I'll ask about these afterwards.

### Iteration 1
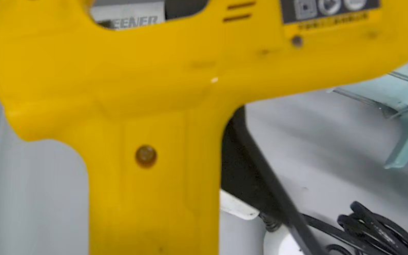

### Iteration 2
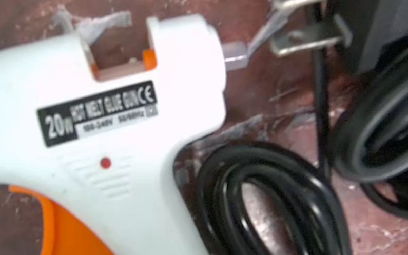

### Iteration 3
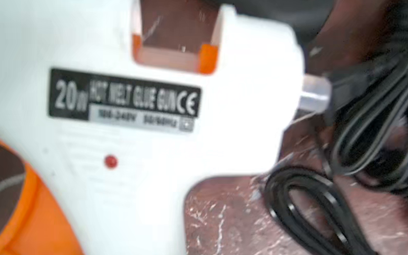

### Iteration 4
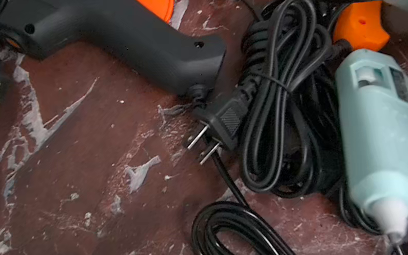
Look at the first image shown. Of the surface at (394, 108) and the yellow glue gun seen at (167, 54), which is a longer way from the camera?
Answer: surface at (394, 108)
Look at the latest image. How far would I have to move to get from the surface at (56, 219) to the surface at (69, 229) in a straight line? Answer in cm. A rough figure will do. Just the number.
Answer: 1
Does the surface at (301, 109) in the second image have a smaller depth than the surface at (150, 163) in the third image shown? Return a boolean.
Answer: false
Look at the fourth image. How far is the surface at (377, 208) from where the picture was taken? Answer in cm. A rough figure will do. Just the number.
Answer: 17
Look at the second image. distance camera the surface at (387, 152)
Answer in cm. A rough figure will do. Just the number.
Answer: 9
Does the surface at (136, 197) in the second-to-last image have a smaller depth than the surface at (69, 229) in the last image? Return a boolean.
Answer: true
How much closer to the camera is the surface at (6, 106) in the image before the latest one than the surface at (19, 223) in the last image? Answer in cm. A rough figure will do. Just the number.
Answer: 12
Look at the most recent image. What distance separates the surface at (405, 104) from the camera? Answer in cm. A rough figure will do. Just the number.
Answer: 19
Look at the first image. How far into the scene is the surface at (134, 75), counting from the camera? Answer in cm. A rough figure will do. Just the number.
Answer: 7
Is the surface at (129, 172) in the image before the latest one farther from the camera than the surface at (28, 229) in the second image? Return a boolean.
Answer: false
